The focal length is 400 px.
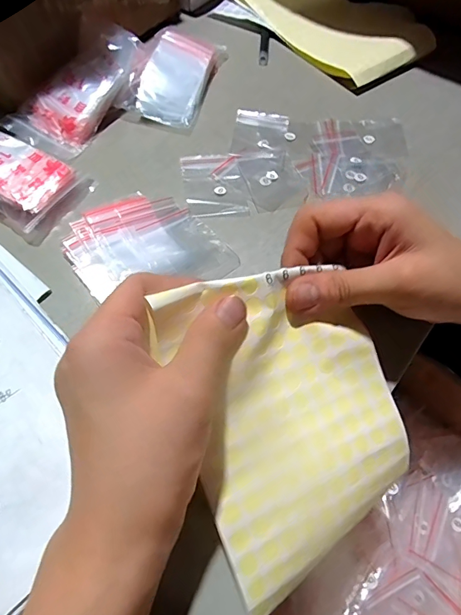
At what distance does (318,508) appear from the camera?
21.7 cm

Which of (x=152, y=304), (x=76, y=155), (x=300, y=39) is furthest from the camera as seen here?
(x=300, y=39)

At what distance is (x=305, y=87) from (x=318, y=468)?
1.216ft

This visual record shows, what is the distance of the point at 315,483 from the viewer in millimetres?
219

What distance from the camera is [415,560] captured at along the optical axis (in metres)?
0.31

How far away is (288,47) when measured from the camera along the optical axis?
17.51 inches

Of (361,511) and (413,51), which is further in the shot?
(413,51)

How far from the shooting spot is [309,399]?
0.762ft

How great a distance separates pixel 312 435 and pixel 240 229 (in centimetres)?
17.0

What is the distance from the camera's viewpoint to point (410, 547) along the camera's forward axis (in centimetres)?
31.7

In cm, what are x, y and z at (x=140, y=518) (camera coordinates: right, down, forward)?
(-3.4, 7.9, 15.1)

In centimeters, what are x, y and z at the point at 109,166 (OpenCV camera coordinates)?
(-10.5, -12.4, 35.2)

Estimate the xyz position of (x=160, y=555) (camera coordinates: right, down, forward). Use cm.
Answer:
(-2.7, 9.6, 15.7)

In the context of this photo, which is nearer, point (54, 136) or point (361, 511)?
point (361, 511)

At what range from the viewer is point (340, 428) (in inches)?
9.14

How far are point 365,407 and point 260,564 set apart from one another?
103mm

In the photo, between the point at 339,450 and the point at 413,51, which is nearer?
the point at 339,450

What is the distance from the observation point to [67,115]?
358mm

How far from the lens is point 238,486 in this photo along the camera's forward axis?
0.21m

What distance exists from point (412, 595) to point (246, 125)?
415 mm

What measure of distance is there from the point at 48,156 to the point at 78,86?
0.08 metres

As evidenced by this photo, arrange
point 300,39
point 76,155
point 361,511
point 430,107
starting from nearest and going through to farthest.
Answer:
point 361,511, point 76,155, point 430,107, point 300,39

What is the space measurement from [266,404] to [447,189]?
10.37 inches
